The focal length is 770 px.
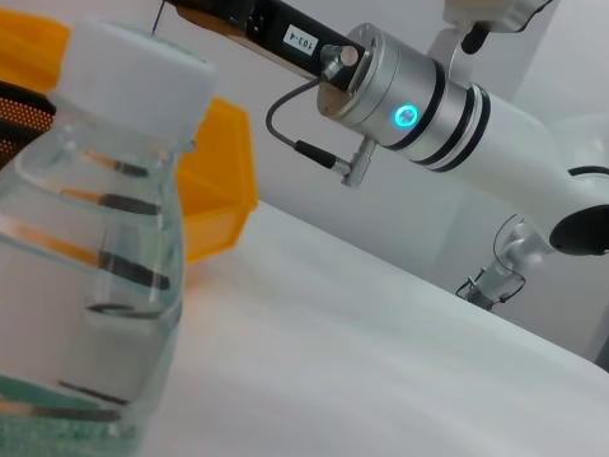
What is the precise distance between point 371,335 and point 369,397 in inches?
4.36

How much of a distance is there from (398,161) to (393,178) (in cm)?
2.1

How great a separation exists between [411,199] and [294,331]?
354mm

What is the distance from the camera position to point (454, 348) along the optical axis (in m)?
0.643

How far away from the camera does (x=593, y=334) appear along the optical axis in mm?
2062

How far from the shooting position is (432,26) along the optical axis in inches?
32.24

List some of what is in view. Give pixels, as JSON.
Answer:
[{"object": "bottle", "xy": [47, 292]}]

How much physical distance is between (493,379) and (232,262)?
225mm

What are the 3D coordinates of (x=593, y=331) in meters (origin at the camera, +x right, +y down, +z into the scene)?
(0.785, 0.280, 2.143)

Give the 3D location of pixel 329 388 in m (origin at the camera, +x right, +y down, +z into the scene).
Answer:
(0.015, 0.098, 0.473)

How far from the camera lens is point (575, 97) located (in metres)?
2.222

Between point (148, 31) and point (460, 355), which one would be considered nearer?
point (460, 355)

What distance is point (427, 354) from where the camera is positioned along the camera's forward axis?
1.977ft

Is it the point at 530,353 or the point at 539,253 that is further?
the point at 539,253

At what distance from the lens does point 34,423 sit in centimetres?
16.1

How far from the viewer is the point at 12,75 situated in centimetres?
46.1

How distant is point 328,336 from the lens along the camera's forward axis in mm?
555
